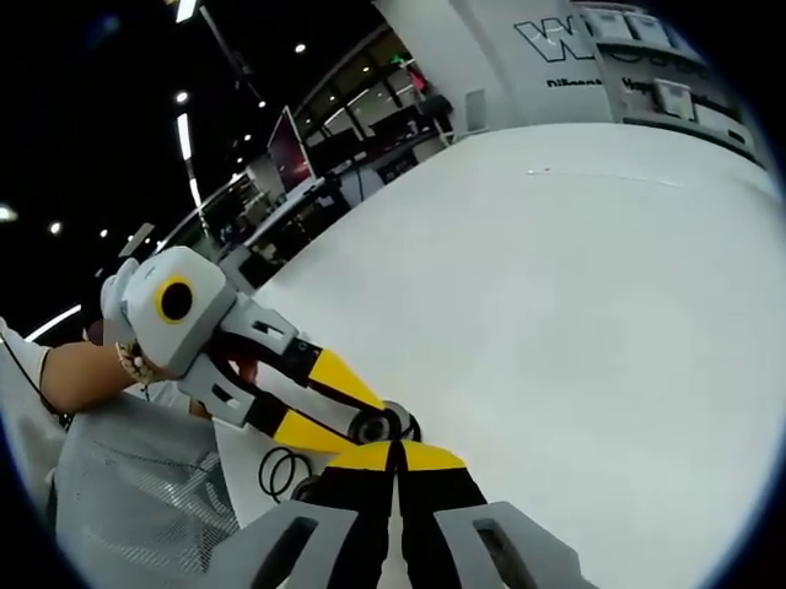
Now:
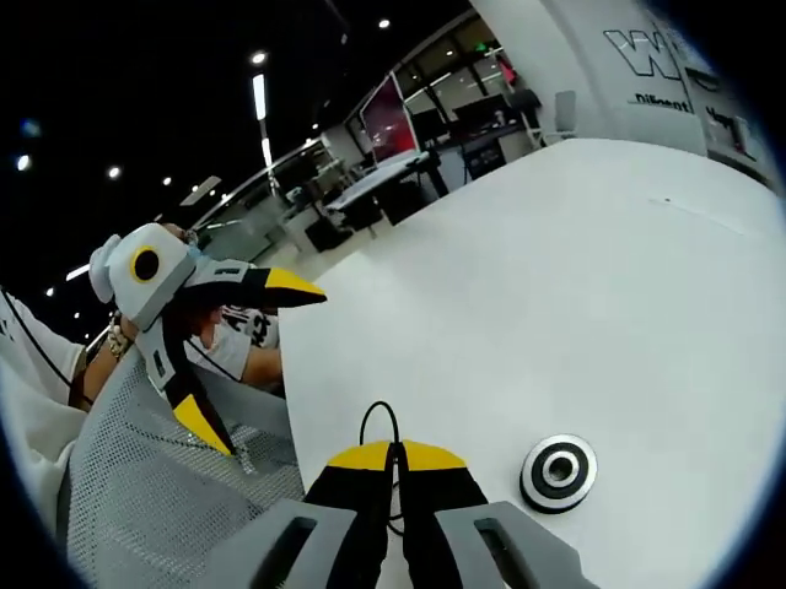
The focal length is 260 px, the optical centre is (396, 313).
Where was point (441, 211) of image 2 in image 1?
[338, 231]
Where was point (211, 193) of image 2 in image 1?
[146, 241]
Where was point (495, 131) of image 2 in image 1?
[408, 142]
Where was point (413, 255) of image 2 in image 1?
[307, 277]
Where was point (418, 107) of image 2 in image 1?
[336, 127]
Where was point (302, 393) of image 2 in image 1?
hidden
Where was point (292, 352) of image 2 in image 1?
hidden
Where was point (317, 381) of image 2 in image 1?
hidden
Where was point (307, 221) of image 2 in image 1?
[240, 259]
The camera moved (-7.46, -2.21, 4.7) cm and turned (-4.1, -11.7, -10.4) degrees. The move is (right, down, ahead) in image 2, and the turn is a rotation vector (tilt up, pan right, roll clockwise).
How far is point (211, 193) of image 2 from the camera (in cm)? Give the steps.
Match in image 1: (146, 241)
Lens distortion: too large to triangulate
Depth ≈ 403.5 cm
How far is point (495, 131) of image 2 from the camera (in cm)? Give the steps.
Match in image 1: (408, 142)
Lens distortion: too large to triangulate
Depth ≈ 168.7 cm
